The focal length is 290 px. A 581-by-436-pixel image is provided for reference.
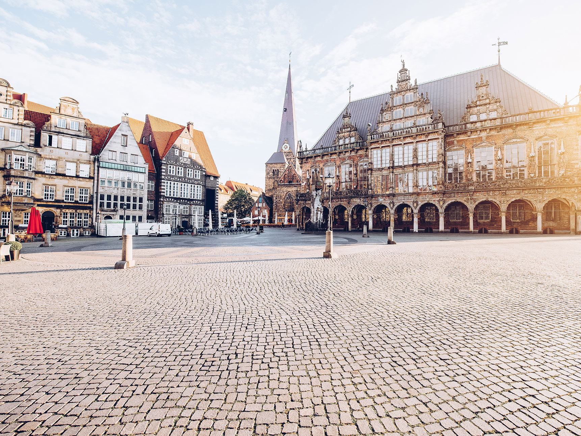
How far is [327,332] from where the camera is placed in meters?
4.06

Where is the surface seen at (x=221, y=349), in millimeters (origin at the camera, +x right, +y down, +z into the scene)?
(-847, 1612, 3547)

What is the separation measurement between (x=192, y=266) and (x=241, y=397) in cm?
809

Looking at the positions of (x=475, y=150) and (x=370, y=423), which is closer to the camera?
(x=370, y=423)

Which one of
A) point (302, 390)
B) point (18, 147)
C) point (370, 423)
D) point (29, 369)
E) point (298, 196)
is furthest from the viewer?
point (298, 196)

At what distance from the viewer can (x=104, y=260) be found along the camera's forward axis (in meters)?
11.8

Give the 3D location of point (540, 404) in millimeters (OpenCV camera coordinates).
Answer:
(2161, 1615, 2437)

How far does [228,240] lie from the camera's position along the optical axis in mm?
23047

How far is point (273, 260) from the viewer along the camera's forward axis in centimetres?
1121

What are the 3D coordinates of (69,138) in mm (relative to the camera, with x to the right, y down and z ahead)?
(-24026, -8635, 31993)

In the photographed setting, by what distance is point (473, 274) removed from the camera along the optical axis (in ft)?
26.3

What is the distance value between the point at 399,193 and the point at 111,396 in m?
34.3

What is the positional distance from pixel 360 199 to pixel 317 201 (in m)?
9.84

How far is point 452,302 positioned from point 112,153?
3947 cm

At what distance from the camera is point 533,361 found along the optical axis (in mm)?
3173

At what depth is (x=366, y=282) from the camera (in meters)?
7.17

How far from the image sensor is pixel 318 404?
8.09 feet

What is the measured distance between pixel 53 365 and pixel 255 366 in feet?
7.34

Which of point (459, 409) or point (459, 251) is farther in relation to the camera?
point (459, 251)

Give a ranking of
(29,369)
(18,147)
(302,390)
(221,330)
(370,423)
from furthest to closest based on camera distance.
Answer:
1. (18,147)
2. (221,330)
3. (29,369)
4. (302,390)
5. (370,423)

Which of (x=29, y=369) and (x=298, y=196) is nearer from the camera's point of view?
(x=29, y=369)

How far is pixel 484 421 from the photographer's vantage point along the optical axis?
2230 mm

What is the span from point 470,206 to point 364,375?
3201 centimetres
